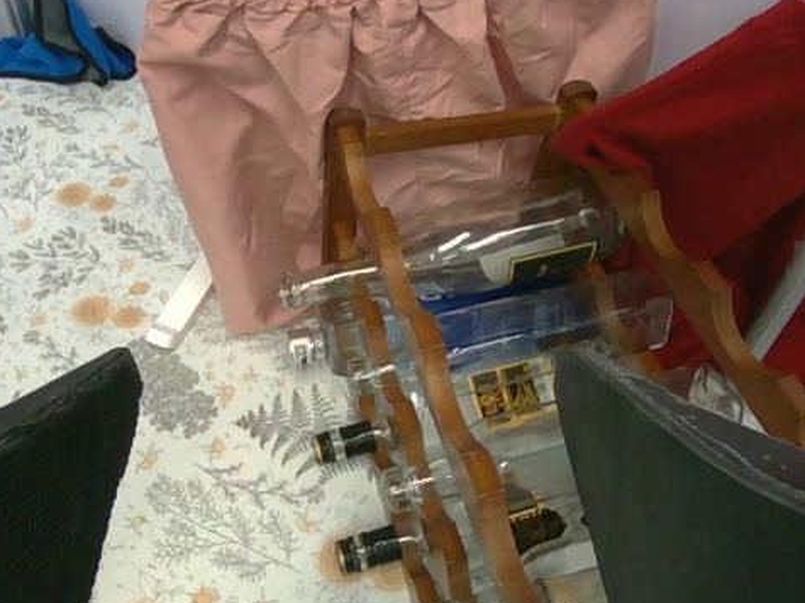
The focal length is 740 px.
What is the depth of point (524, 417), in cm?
63.9
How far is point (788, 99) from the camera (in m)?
0.51
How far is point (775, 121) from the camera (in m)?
0.53
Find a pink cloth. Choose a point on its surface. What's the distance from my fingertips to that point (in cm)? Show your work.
Where the fingertips would meet: pixel (350, 359), depth ~ 14.9 cm
Pink cloth: pixel (444, 24), depth ~ 55.1 cm
Ahead = object depth - fingertip depth = 55.1 - 14.9 = 40.2 cm
Right of the fingertips ~ 6.9 cm
Down from the fingertips ~ -20.3 cm
Total distance = sqrt(ahead**2 + right**2 + down**2) = sqrt(40.2**2 + 6.9**2 + (-20.3)**2) = 45.6 cm
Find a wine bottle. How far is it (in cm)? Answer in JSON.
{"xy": [529, 234], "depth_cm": 62.4}
